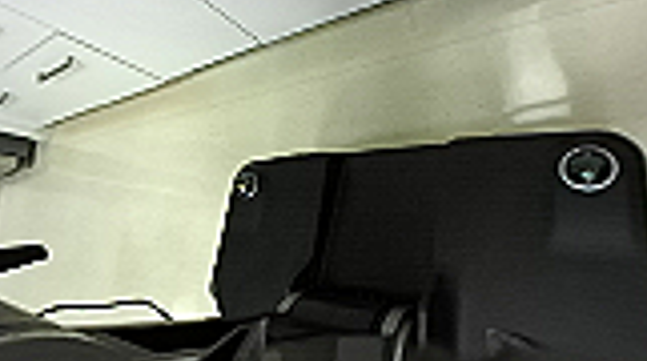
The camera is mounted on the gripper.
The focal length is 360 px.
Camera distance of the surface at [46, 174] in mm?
I'd estimate 1946 millimeters.

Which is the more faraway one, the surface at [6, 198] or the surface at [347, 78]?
The surface at [6, 198], by depth.

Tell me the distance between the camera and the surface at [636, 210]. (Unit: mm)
385 millimeters or so.

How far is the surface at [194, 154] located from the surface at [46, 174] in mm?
Just about 1238 millimeters.

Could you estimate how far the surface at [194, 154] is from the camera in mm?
1270 millimeters, roughly.

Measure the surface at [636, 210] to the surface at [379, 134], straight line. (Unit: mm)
Around 560 millimeters.

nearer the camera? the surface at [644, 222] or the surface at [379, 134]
The surface at [644, 222] is nearer.

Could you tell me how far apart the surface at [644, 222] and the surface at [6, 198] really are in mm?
Estimated: 2913 millimeters.

